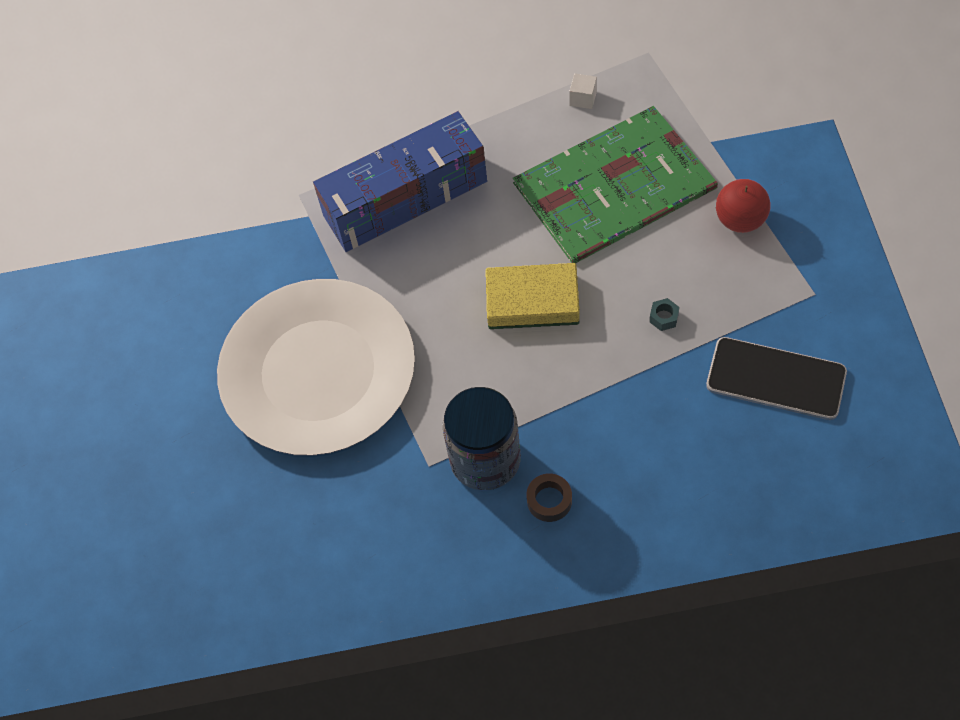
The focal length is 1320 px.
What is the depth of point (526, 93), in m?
2.936
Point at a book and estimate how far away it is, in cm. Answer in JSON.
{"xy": [614, 184], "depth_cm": 166.3}
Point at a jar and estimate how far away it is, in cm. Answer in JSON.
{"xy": [482, 438], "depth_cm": 139.9}
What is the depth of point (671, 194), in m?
1.650
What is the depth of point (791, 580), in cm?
102.4
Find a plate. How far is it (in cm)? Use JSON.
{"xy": [315, 366], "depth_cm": 157.7}
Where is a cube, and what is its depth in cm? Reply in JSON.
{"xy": [583, 91], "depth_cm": 171.1}
